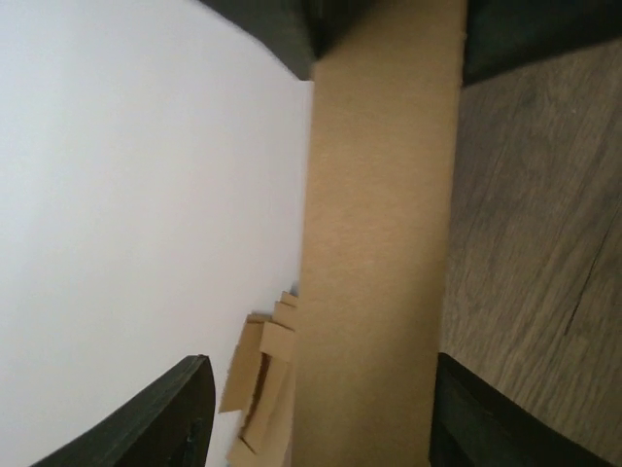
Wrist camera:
**Please report the distance between the lens and the spot at (27, 77). [inches]**
18

**The spot at (314, 333) vs the spot at (199, 295), which is nearer the lens?**
spot at (314, 333)

**The spot at (259, 83) vs the spot at (35, 94): is the first one nearer the camera?**
No

**Give me the depth of the spot at (344, 59). [inches]**
3

**What's the camera's distance to the spot at (407, 227) (inches)?**
3

